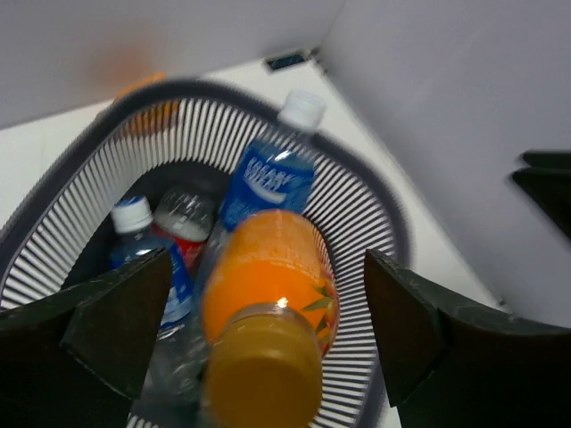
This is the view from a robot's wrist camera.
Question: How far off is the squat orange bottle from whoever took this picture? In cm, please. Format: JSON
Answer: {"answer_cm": 13}

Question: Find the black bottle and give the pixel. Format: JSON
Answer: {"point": null}

